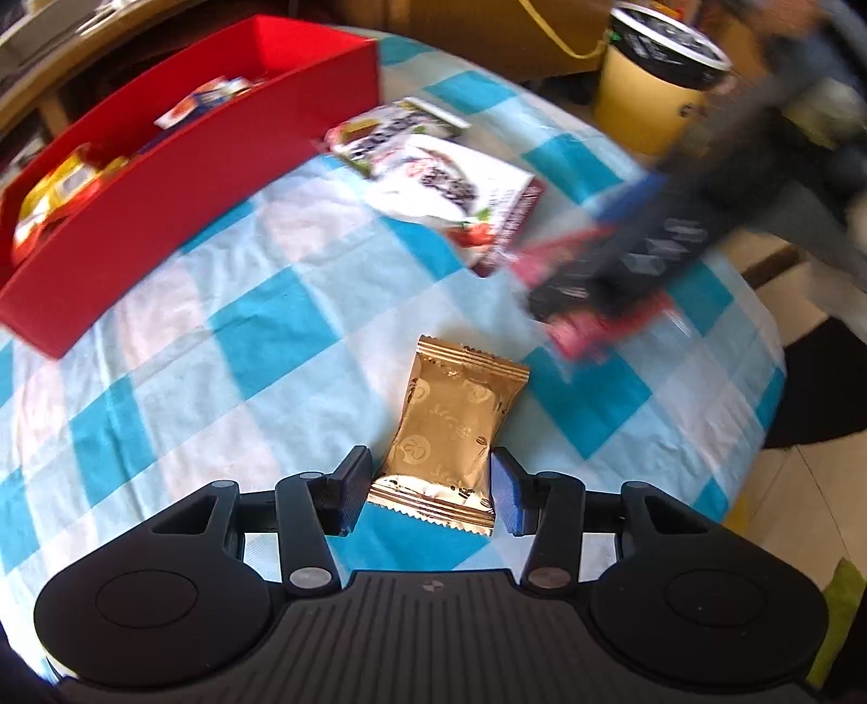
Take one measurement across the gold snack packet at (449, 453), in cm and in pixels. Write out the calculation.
Actual span ≈ 7.1 cm
Opposite edges: (427, 521), (482, 352)
Span in pixels = √((482 − 427)² + (521 − 352)²) = 178 px
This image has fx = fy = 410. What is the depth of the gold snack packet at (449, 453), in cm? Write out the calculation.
Distance = focal length × actual span / span in pixels = 410 × 7.1 / 178 = 16.4 cm
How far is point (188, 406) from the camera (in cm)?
16.7
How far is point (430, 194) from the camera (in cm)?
20.4
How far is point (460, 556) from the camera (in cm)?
14.8
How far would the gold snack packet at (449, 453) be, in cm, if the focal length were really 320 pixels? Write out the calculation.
Distance = focal length × actual span / span in pixels = 320 × 7.1 / 178 = 12.8 cm
